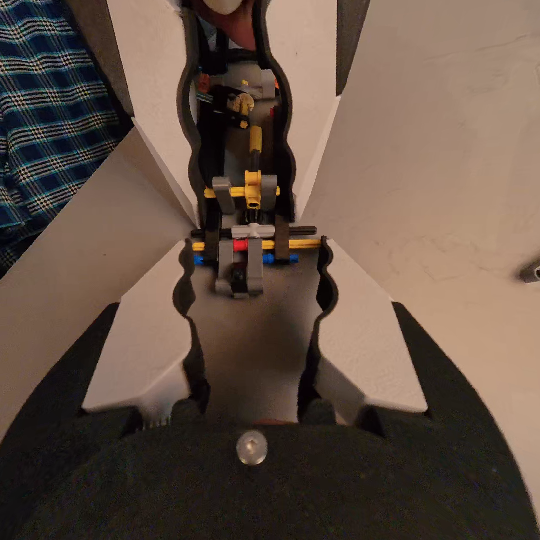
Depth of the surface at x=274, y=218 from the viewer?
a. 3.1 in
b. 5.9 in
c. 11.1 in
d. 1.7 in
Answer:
b
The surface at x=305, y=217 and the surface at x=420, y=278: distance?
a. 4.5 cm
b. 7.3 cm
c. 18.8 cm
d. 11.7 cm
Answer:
b
